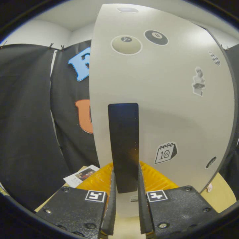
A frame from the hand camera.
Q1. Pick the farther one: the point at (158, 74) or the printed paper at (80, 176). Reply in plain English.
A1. The printed paper at (80, 176) is further.

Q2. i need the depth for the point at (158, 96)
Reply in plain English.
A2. Approximately 15.4 cm.

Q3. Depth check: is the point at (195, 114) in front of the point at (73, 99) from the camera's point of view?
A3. Yes

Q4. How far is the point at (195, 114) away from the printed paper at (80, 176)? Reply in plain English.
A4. Roughly 69.6 cm.

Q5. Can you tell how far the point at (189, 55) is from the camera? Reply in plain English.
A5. It's about 13.7 cm away.

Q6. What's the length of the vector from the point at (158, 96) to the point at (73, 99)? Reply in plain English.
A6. Approximately 82.0 cm.

